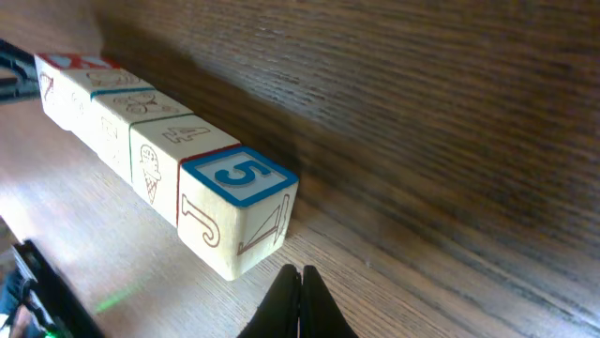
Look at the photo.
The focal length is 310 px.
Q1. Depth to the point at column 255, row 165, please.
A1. Somewhere near 108 mm.

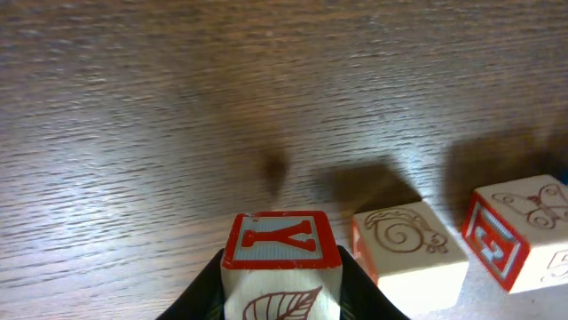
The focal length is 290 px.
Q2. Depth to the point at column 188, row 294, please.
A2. Somewhere near 64 mm.

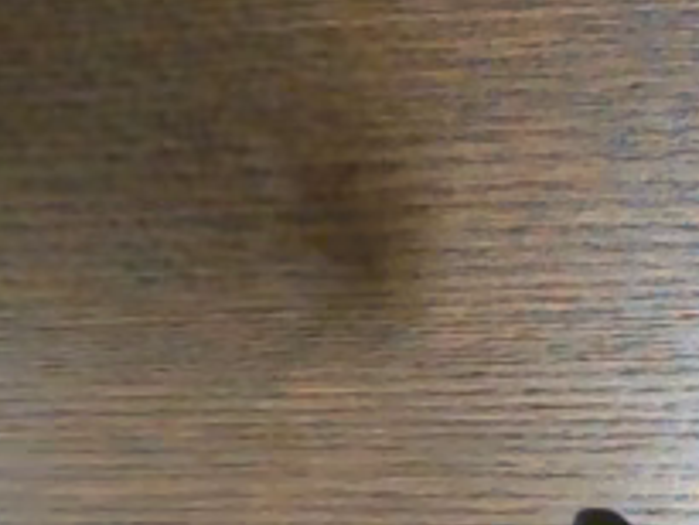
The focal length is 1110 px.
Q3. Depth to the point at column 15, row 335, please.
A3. Somewhere near 123 mm.

